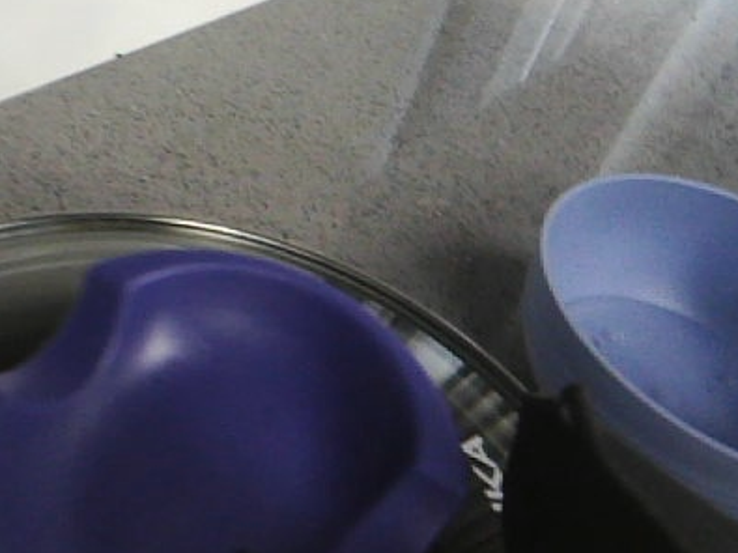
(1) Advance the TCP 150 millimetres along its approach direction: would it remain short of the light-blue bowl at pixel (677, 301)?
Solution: yes
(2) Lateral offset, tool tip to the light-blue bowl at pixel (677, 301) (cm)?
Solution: right by 19.2
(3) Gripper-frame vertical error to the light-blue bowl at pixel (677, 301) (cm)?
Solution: down by 11.1
